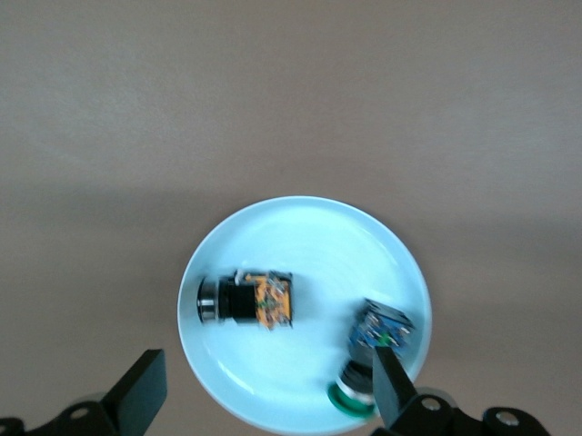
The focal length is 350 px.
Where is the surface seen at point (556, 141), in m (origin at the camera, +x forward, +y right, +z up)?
(0.244, 0.184, 0.057)

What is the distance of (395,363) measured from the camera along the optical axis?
133 mm

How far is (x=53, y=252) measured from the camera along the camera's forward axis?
0.931 feet

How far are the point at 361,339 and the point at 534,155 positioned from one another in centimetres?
17.8

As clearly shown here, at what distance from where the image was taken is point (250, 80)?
0.254 m

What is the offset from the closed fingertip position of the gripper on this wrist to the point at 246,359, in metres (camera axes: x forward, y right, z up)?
(0.116, -0.027, -0.047)

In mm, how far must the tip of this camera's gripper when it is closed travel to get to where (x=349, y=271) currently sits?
115

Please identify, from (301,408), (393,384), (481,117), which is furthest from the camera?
(301,408)

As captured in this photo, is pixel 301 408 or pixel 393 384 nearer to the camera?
pixel 393 384

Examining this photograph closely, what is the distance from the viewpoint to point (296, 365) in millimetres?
278

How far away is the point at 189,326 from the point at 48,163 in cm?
16.9

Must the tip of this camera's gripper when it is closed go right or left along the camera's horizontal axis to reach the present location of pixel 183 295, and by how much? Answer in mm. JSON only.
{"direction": "left", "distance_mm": 71}

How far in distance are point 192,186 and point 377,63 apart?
0.530 ft

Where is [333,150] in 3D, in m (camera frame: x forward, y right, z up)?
(0.256, 0.029, 0.052)

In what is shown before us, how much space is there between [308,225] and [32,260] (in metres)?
0.228

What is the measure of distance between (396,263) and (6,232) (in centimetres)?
31.1

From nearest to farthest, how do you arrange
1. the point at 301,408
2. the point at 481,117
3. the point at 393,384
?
the point at 393,384 → the point at 481,117 → the point at 301,408

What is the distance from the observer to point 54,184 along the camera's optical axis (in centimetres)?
27.6

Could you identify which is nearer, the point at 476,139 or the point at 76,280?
the point at 476,139

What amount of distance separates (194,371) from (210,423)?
61 mm

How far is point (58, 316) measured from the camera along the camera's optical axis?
0.292 metres

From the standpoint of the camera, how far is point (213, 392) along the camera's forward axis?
0.273m

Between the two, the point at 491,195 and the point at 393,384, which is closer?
the point at 393,384

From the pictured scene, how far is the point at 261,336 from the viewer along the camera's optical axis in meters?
0.277

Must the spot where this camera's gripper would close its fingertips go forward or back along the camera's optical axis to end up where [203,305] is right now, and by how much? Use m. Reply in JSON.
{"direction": "forward", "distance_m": 0.080}

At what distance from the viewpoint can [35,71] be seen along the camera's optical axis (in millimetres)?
264

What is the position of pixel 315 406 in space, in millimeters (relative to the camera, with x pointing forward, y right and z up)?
(278, 17, -146)
